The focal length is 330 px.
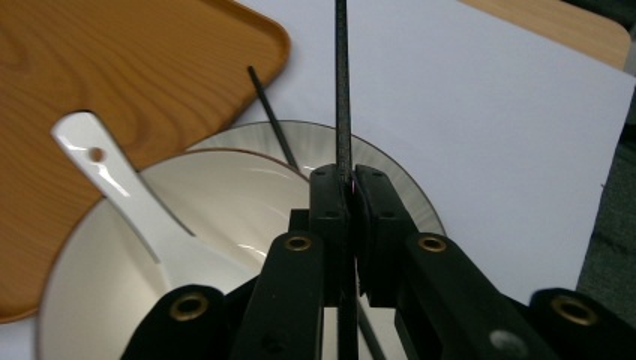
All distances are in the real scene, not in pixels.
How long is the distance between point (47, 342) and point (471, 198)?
0.225 meters

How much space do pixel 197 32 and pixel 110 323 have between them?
22.5 cm

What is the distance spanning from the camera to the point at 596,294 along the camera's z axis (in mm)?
789

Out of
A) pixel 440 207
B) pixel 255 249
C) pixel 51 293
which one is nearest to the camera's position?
pixel 51 293

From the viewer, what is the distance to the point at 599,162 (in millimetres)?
229

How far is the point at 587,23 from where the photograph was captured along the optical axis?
0.306 meters

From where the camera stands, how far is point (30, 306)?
0.585 ft

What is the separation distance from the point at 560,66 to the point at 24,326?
0.407 m

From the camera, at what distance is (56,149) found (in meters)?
0.220

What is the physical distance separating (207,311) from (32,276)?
19.6 cm

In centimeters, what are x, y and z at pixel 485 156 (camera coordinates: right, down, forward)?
(11.8, -1.6, 22.8)

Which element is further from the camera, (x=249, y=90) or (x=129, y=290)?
(x=249, y=90)

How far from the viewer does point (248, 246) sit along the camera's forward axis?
176 millimetres

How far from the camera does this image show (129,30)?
0.877 ft

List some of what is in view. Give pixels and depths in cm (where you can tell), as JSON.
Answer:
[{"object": "thin black chopstick", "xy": [342, 90]}, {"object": "plate", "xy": [405, 186], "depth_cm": 18.6}, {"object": "white spoon", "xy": [128, 186], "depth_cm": 13.2}, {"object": "cream bowl", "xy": [225, 195], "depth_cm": 16.1}]

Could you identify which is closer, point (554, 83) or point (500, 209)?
point (500, 209)

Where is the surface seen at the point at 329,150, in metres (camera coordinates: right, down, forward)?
(0.007, -0.018, 0.203)

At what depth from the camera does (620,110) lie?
0.249 m
